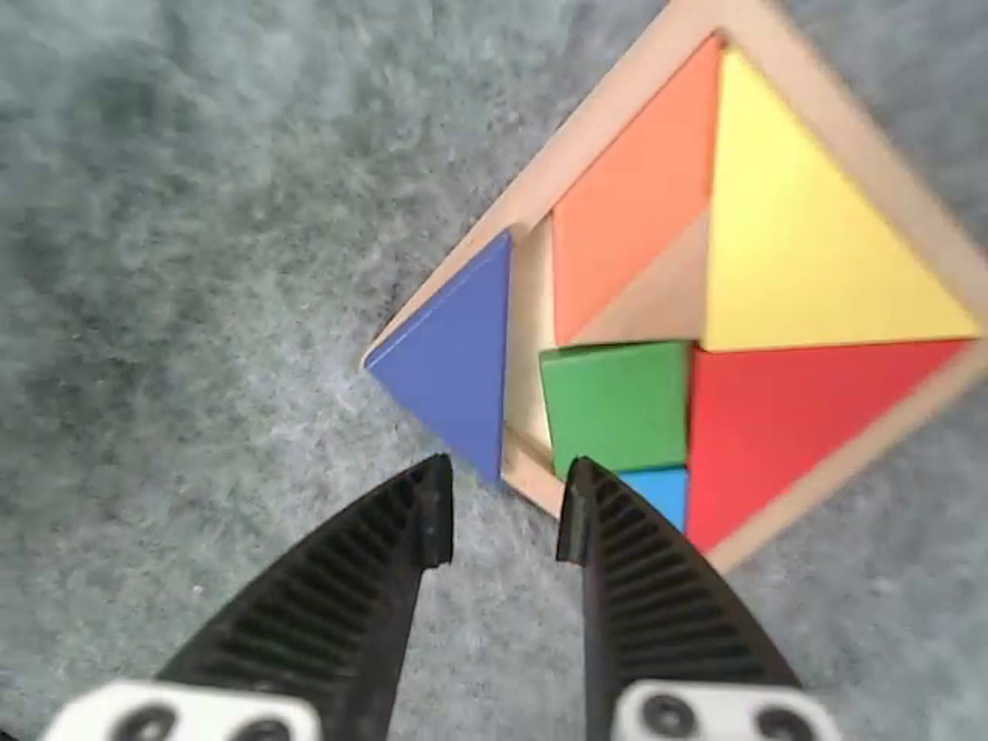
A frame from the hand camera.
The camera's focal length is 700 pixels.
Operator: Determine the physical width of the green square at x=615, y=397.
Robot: 3.5 centimeters.
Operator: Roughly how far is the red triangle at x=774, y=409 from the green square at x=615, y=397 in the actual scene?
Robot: 4.1 centimeters.
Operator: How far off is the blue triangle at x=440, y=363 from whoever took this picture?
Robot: 18.0 centimeters.
